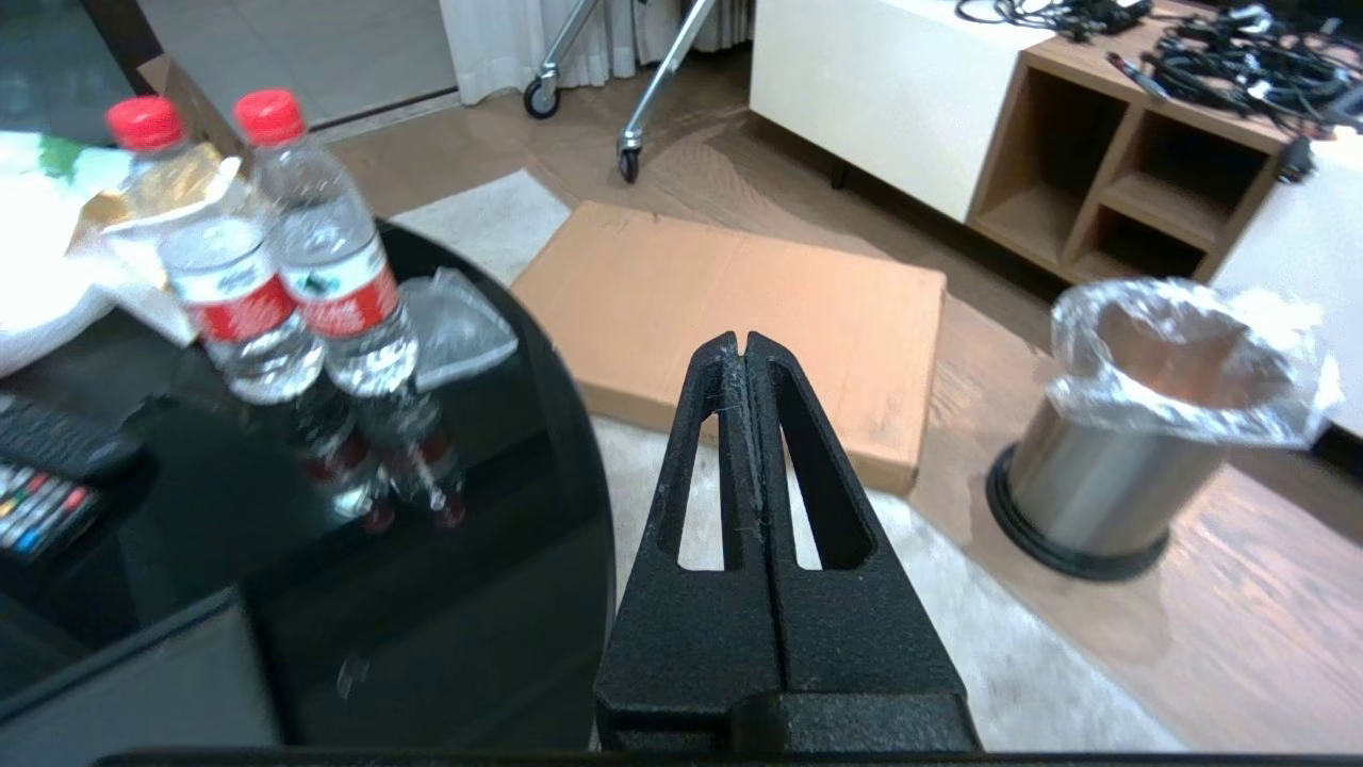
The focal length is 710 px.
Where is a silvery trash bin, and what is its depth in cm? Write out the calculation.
Location: (1199, 376)
Edges: (1107, 579), (1221, 293)
Apparent span = √((1221 − 1107)² + (579 − 293)²) = 308 px
Real span ≈ 36.8 cm
Depth = focal length × real span / apparent span = 710 × 36.8 / 308 = 84.8 cm
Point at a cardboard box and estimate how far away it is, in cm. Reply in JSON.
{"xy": [641, 283], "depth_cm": 122.6}
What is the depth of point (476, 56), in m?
1.888
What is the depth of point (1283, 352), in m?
0.724
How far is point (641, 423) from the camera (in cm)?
106.9
